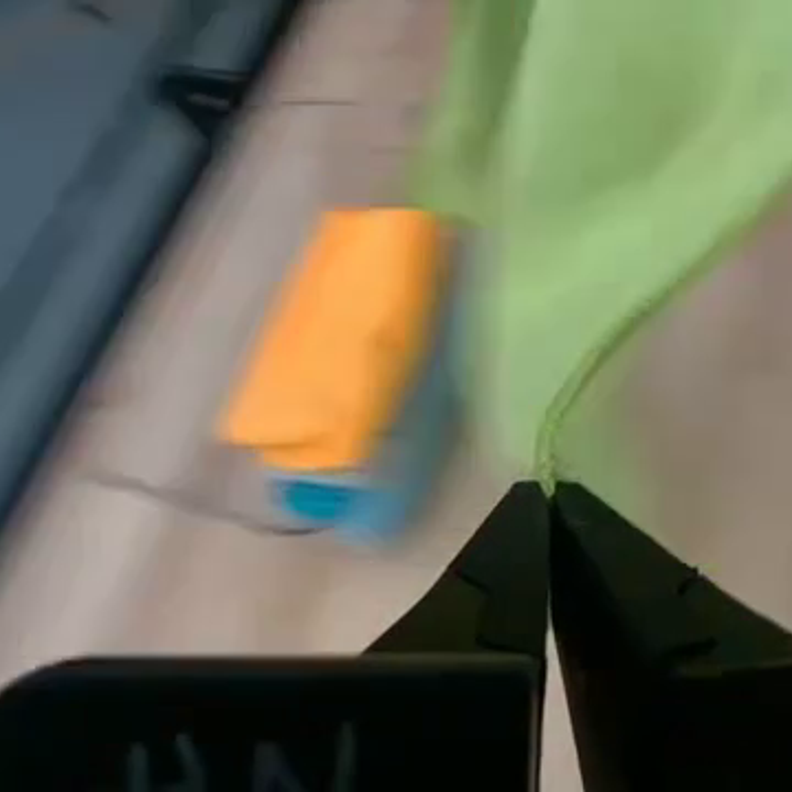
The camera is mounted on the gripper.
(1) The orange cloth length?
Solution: It's about 6.4in long.
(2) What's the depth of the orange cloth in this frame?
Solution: About 14.6in from the camera.
